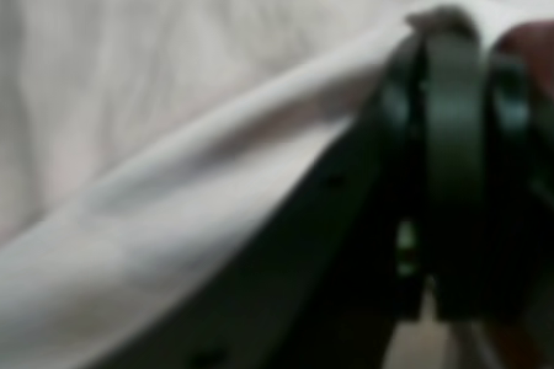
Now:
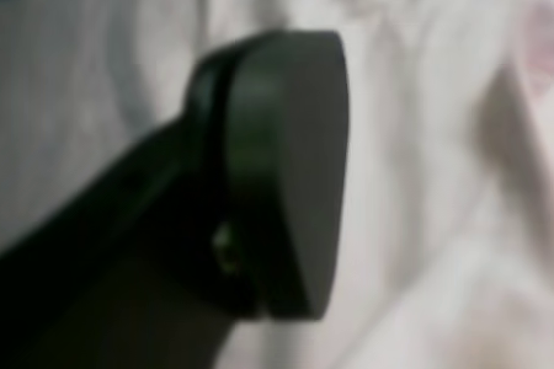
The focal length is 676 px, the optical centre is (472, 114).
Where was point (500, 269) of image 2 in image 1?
out of view
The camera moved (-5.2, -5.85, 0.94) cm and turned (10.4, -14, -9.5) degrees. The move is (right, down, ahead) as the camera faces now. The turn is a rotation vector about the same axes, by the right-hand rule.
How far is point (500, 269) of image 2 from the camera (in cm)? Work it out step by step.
Same point in image 1: out of view, so can't triangulate
Depth by eye ~ 20.2 cm
